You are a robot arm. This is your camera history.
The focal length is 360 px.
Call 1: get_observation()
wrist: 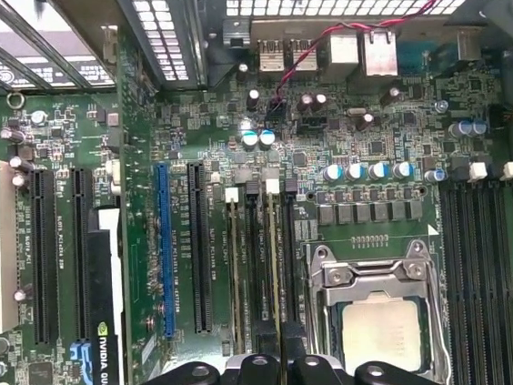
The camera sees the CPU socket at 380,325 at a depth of 0.19 m.
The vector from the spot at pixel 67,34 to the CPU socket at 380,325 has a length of 0.20 m.
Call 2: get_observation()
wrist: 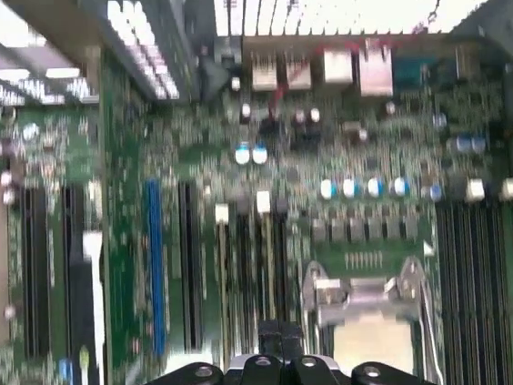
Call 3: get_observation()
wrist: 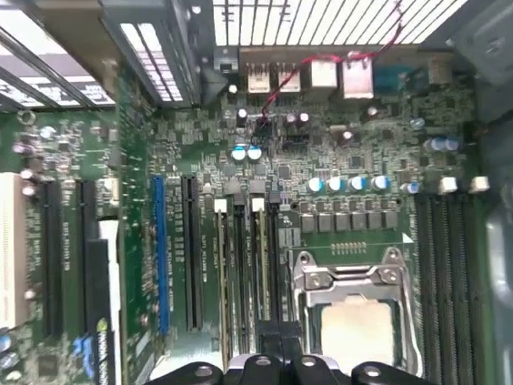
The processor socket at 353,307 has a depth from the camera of 0.21 m.
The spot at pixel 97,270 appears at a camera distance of 0.15 m.
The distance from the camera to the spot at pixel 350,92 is 0.20 m.
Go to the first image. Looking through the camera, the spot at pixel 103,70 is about 0.18 m away.
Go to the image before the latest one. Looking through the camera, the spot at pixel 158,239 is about 0.19 m away.
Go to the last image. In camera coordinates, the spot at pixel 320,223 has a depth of 0.22 m.
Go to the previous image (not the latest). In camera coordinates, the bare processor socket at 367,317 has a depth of 0.19 m.
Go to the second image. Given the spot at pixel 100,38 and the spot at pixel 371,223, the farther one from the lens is the spot at pixel 371,223.
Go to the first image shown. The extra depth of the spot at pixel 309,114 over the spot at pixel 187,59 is 0.04 m.
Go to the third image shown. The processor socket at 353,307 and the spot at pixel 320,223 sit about 0.05 m from each other.
